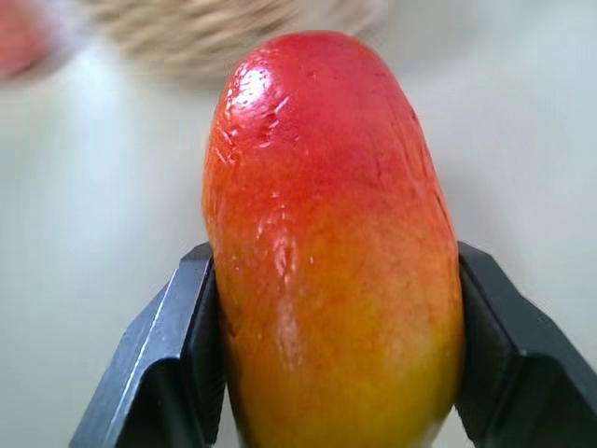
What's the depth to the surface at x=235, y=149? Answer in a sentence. It's about 7.1 centimeters away.
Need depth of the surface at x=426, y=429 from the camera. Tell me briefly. Looks like 6.3 centimeters.
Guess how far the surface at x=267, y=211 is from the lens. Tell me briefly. 6.3 centimeters or so.
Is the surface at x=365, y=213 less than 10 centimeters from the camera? Yes.
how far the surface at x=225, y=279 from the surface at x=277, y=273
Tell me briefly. Around 1.2 centimeters, point to point.
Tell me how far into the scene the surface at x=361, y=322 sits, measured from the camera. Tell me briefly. Somewhere near 5.7 centimeters.
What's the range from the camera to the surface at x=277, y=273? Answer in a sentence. Its depth is about 6.0 centimeters.
